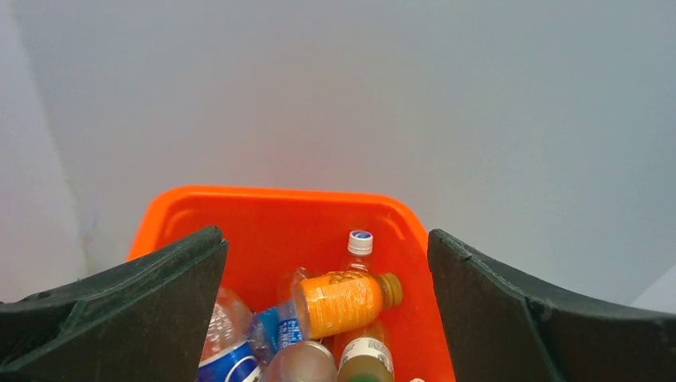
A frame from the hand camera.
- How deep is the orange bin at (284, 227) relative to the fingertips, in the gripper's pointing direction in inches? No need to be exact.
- 6 inches
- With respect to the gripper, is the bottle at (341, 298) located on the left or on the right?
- Right
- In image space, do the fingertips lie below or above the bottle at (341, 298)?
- Above
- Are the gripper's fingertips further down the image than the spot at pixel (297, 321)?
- No
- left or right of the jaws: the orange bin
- Left
